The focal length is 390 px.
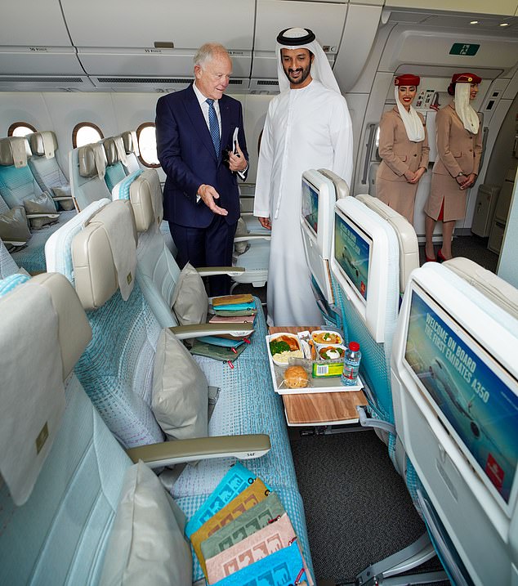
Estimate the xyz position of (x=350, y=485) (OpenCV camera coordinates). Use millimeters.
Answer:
(469, 983, 1988)

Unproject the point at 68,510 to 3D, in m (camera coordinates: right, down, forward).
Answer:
(-0.43, 0.50, 0.89)

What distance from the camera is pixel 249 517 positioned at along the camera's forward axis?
118 cm

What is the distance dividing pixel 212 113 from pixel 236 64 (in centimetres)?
157

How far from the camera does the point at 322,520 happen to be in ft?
5.98

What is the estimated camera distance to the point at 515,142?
194 inches

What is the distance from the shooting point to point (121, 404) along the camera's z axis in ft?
4.20

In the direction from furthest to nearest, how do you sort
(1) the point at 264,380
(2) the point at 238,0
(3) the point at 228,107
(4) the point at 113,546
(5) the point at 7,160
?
1. (5) the point at 7,160
2. (2) the point at 238,0
3. (3) the point at 228,107
4. (1) the point at 264,380
5. (4) the point at 113,546

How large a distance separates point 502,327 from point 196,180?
233 cm

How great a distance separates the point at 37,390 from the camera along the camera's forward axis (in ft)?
2.32

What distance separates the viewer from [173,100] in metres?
2.63

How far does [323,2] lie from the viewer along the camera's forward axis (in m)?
3.37

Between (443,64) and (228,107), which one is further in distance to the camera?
(443,64)

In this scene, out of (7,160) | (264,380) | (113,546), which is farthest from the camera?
(7,160)

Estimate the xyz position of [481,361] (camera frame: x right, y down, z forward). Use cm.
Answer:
(37, 11, 65)

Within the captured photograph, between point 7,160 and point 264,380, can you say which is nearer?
point 264,380

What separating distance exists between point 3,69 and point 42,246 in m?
1.85

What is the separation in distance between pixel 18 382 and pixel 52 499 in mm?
374

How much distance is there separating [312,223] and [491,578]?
1520mm

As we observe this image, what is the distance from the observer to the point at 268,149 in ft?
10.2

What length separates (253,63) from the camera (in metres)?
3.89

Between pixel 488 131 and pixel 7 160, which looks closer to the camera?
pixel 7 160

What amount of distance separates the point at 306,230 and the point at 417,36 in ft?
11.7
